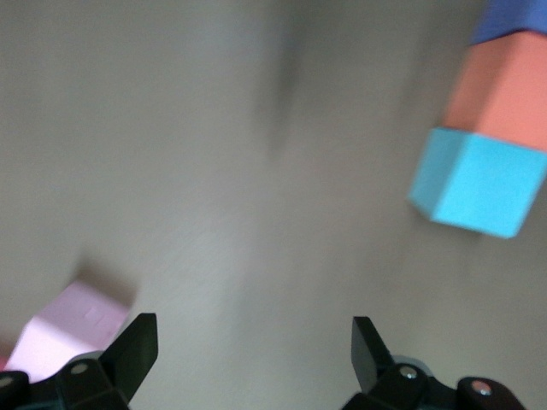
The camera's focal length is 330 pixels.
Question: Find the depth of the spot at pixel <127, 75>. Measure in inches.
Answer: Approx. 10.2 inches.

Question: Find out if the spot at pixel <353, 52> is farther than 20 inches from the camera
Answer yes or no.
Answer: No.

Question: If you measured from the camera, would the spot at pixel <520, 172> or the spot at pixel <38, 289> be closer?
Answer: The spot at pixel <520, 172>.

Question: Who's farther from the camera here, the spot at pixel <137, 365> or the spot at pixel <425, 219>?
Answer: The spot at pixel <425, 219>.

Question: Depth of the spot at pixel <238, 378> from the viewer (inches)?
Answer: Approx. 13.8 inches.

